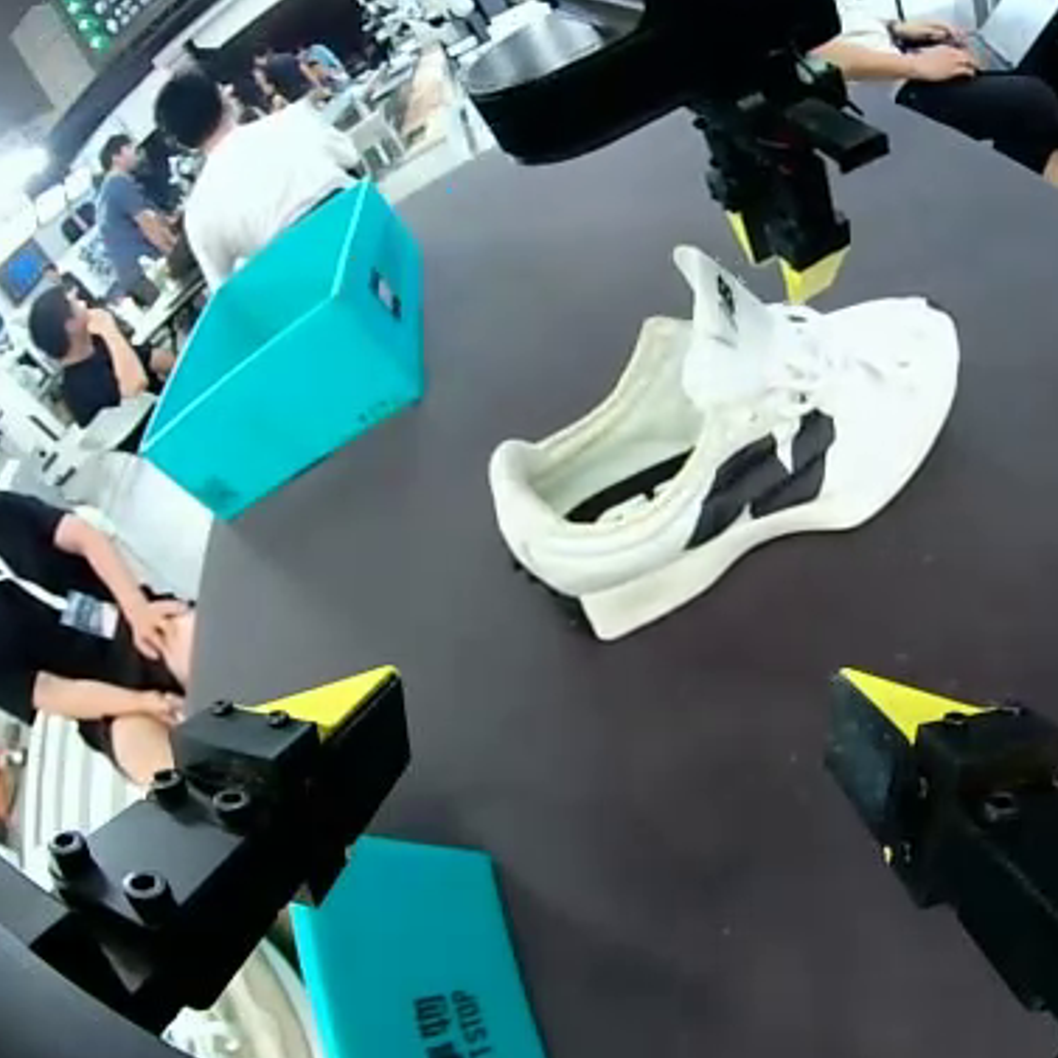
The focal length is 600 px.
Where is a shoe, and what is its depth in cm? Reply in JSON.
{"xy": [753, 425], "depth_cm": 27.7}
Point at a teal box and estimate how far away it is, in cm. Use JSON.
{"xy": [304, 355], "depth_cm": 47.6}
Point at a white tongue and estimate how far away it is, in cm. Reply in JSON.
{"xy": [728, 349], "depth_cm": 25.7}
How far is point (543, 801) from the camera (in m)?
0.286
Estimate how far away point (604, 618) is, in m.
0.329
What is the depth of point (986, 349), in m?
0.350
